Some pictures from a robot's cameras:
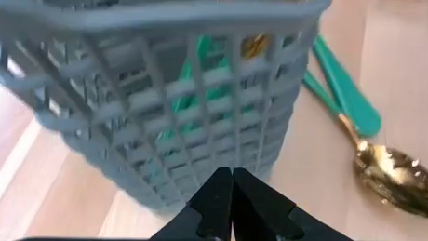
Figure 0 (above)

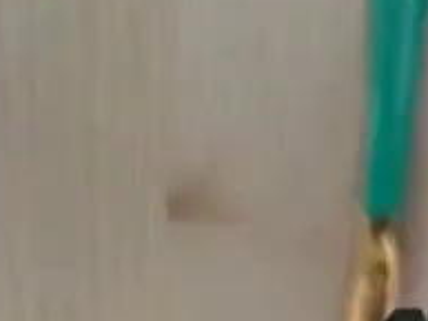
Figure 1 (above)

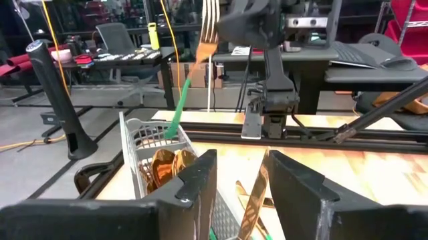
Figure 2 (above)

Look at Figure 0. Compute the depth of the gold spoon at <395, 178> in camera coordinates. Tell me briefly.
Estimated at 17.4 centimetres.
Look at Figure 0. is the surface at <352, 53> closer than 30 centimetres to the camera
yes
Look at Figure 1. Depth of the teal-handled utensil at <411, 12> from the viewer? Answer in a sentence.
I'd say 15.3 centimetres.
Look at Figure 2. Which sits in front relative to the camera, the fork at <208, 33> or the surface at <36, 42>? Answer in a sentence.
It's the fork at <208, 33>.
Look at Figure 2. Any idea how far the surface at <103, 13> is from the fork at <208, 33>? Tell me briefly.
approx 394.3 centimetres
